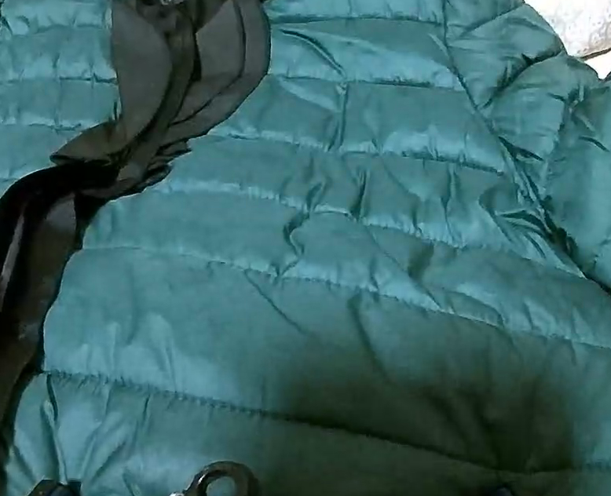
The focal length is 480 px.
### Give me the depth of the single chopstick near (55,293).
I don't see the single chopstick anywhere in the frame.

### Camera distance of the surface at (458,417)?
109 millimetres

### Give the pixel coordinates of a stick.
This photo doesn't show any stick.

